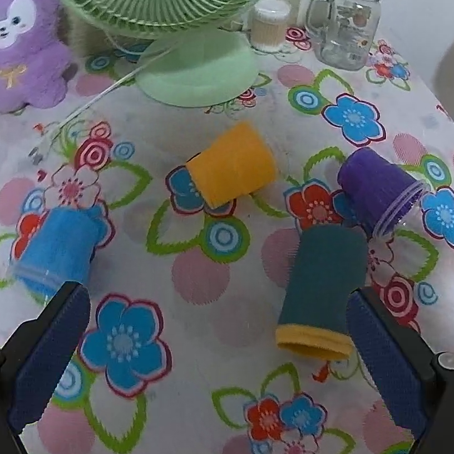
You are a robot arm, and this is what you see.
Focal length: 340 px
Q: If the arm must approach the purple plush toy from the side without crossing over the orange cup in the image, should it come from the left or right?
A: Left
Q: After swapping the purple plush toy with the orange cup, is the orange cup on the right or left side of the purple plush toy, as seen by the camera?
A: Left
